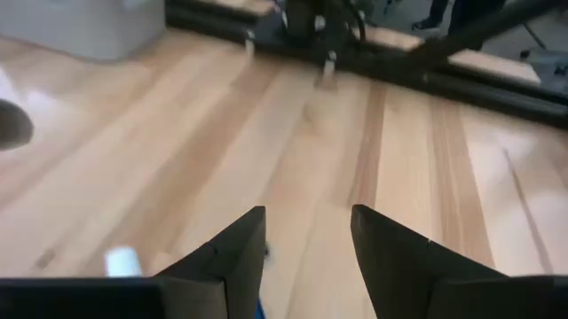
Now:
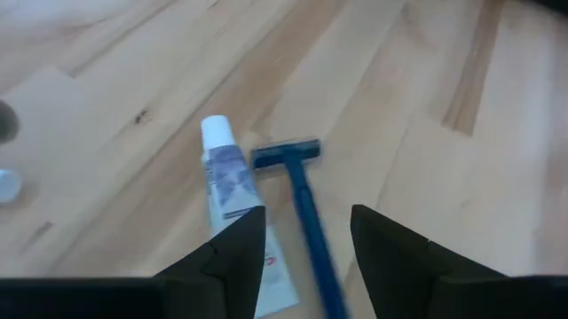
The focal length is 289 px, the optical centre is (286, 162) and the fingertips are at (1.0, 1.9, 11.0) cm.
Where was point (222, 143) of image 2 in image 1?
[128, 274]
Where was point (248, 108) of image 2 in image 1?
[158, 230]
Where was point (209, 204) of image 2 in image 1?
out of view
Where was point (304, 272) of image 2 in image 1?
out of view
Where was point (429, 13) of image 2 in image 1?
[326, 111]
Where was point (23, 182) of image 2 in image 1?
out of view
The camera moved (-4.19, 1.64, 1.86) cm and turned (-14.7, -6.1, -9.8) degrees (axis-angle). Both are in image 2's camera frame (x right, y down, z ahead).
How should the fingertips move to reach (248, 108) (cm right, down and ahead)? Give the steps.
In image 1: (158, 230)
Lens distortion: small
Corrected for the turn = (158, 230) rotated by (14.7, 6.1, 9.8) degrees = (192, 135)
Shift in x = 192 - 248 = -56 px
Pixels from centre = 192 - 286 = -94 px
Depth = (focal length * move right - pixels from centre * move ahead) / shift = (289 * (-4.19) - (-94) * 1.86) / (-56) = (-1210.91 - (-174.84)) / (-56) = -1036.07 / (-56) = 18.5 cm
Right of the camera = (x - centre x) * depth / focal length = (248 - 286) * 18.5 / 289 = -2.4 cm
Down from the camera = (y - centre y) * depth / focal length = (108 - 162) * 18.5 / 289 = -3.5 cm
Offset = (right, down, depth) - fingertips = (-2.4, -3.5, 18.5) - (1.0, 1.9, 11.0) = (-3.4, -5.4, 7.5) cm
Between the fingers? no
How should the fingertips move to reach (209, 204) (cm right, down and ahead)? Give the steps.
In image 1: out of view, so can't triangulate
Depth by eye ≈ 14.0 cm
Right of the camera = (x - centre x) * depth / focal length = (209 - 286) * 14.0 / 289 = -3.7 cm
Down from the camera = (y - centre y) * depth / focal length = (204 - 162) * 14.0 / 289 = 2.0 cm
Offset = (right, down, depth) - fingertips = (-3.7, 2.0, 14.0) - (1.0, 1.9, 11.0) = (-4.7, 0.1, 3.0) cm
Between the fingers? no
